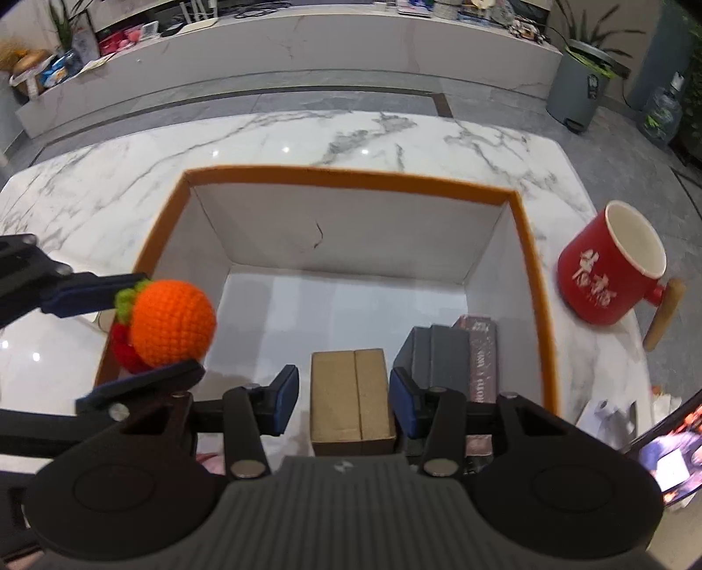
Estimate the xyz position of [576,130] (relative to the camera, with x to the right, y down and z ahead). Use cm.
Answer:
(107.2, -76.7, 108.9)

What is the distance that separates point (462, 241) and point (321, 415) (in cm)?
15.2

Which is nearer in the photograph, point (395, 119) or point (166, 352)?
point (166, 352)

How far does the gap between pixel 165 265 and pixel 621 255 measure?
0.32 meters

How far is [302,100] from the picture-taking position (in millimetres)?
1141

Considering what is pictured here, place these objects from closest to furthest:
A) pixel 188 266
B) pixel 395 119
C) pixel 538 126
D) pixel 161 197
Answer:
pixel 188 266 < pixel 161 197 < pixel 395 119 < pixel 538 126

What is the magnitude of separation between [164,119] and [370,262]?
1.44 m

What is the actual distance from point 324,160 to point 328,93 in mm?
1060

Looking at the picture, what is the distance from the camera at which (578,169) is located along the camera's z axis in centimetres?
97.0

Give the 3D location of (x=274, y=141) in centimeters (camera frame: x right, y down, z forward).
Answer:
(-8.9, -19.4, 37.3)

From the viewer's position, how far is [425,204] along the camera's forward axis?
0.644 ft

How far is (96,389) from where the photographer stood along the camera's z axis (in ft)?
0.28

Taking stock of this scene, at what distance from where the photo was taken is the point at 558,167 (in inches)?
14.16

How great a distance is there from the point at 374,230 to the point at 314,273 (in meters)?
0.07

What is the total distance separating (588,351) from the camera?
0.24m

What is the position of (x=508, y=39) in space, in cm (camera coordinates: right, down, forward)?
(73.7, -116.4, 99.7)

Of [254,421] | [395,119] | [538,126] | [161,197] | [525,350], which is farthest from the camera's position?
[538,126]

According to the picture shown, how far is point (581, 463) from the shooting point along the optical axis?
0.160 feet

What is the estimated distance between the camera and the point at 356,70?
4.195 feet

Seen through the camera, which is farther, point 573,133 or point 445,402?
point 573,133

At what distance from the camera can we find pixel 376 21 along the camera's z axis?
1.04m

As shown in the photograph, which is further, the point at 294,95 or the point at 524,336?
the point at 294,95

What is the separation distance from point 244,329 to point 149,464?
0.21 meters
